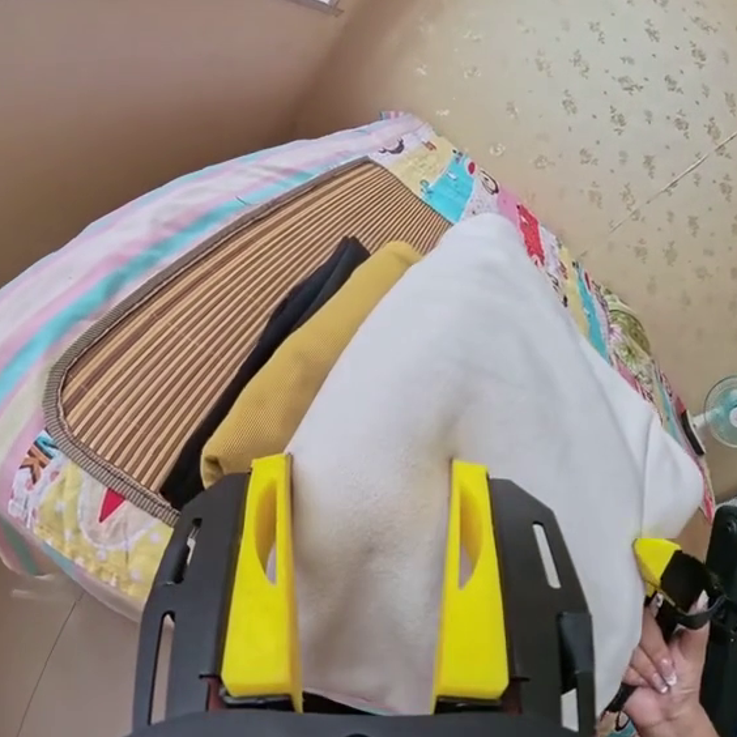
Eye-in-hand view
Would you say the spot at pixel column 110, row 503 lies more than 16 centimetres from where the camera is? (Y/N) Y
So how far is the spot at pixel column 299, row 263 from the spot at pixel column 482, row 208? Answer in centimeters. Round it. 94 centimetres
what is distance of the spot at pixel column 474, row 169 to the camera
Answer in centimeters. Round it. 152 centimetres
